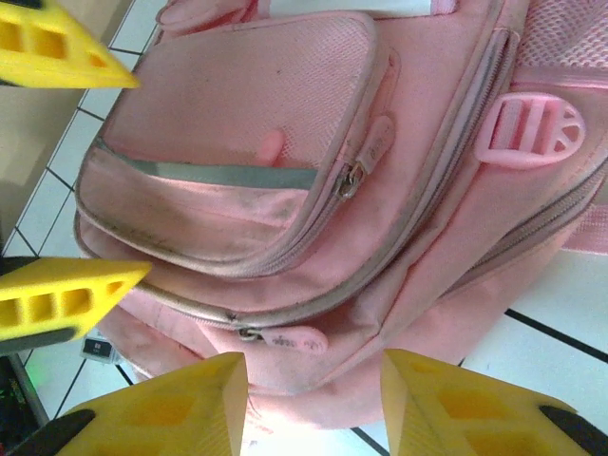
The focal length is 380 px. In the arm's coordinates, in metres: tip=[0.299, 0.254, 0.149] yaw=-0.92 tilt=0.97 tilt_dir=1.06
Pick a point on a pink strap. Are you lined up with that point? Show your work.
Pink strap: pixel (590, 237)
Going straight down, the gripper lands at: (372, 373)
Gap right in the picture ≈ 0.082 m
Gap up in the picture ≈ 0.062 m
Picture right, in the arm's axes = (cos(yaw), sin(yaw)) = (cos(-0.92), sin(-0.92)) = (0.606, -0.796)
Picture up, in the arm's axes = (-sin(yaw), cos(yaw)) = (0.796, 0.606)
Move = gap right · picture right + gap up · picture up = 0.082 · (0.606, -0.796) + 0.062 · (0.796, 0.606) = (0.099, -0.028) m
New position = tip + move = (0.299, 0.254) + (0.099, -0.028) = (0.398, 0.226) m
Length of the move = √(0.099² + (-0.028)²) = 0.103 m
Lined up (within 0.02 m)? 0.103 ≥ 0.02, so no
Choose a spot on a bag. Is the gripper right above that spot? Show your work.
Bag: pixel (343, 185)
Going straight down, the gripper lands at: (372, 373)
Gap right in the picture ≈ -0.007 m
Gap up in the picture ≈ 0.073 m
Picture right, in the arm's axes = (cos(yaw), sin(yaw)) = (cos(-0.92), sin(-0.92)) = (0.606, -0.796)
Picture up, in the arm's axes = (-sin(yaw), cos(yaw)) = (0.796, 0.606)
Move = gap right · picture right + gap up · picture up = -0.007 · (0.606, -0.796) + 0.073 · (0.796, 0.606) = (0.054, 0.050) m
New position = tip + move = (0.299, 0.254) + (0.054, 0.050) = (0.353, 0.304) m
Length of the move = √(0.054² + 0.050²) = 0.074 m
Lined up (within 0.02 m)? 0.074 ≥ 0.02, so no
